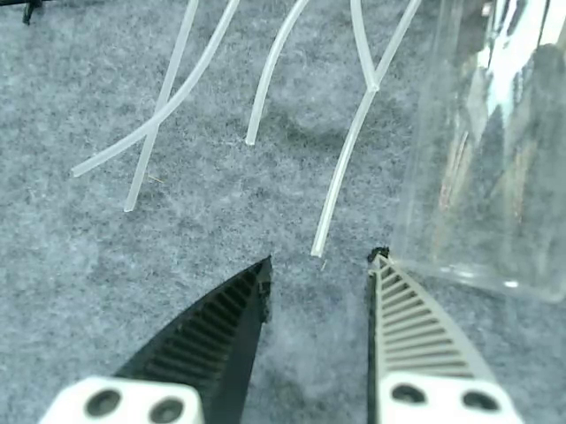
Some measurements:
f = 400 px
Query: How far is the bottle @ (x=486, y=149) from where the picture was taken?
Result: Roughly 12.8 centimeters.
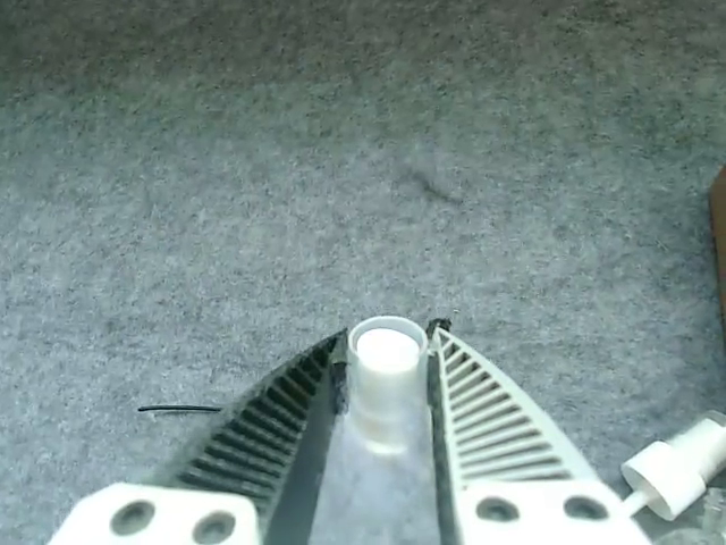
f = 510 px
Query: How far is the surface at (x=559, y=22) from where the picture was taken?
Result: Roughly 29.4 centimeters.
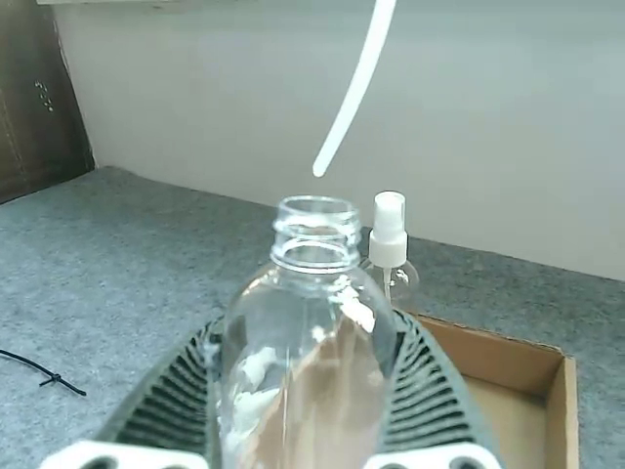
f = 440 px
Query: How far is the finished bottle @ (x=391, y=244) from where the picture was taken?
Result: Roughly 25.4 centimeters.
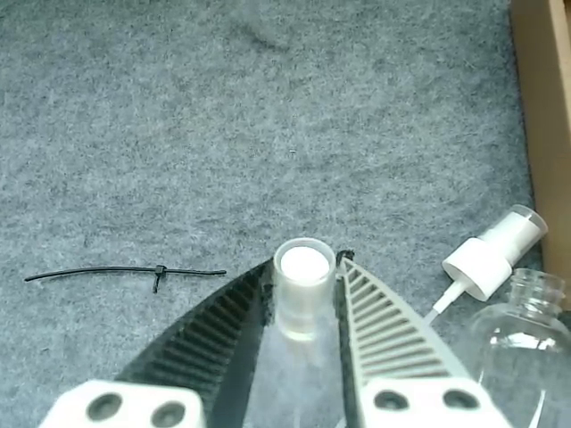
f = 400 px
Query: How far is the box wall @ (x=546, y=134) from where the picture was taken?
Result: Roughly 17.2 centimeters.
